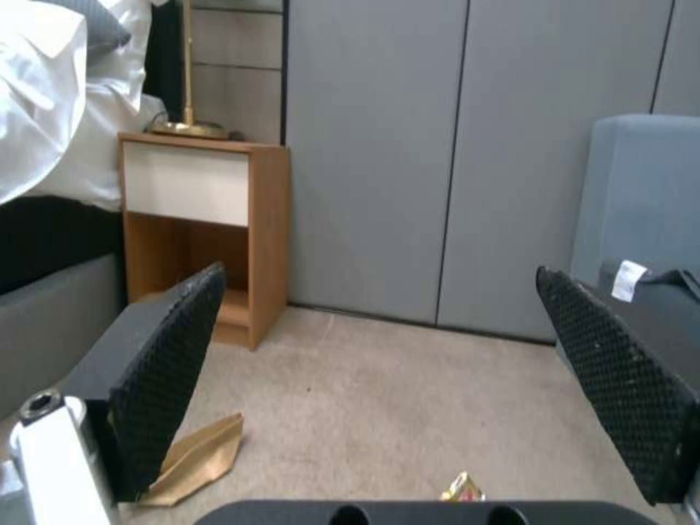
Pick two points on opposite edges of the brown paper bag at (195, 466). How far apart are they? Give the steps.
Actual size ~ 9.3 cm
Edge pixels: (179, 440), (207, 485)
Size in pixels = sqrt((207 - 179)**2 + (485 - 440)**2) = 53 px
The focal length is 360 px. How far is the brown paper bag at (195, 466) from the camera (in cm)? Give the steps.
Distance from the camera = focal length * actual size / size in pixels = 360 * 9.3 / 53 = 63.2 cm
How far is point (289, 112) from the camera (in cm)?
123.7
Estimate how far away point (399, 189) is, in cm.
121.6
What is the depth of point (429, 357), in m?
1.073
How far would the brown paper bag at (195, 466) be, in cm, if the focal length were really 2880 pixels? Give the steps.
Distance from the camera = focal length * actual size / size in pixels = 2880 * 9.3 / 53 = 505.4 cm
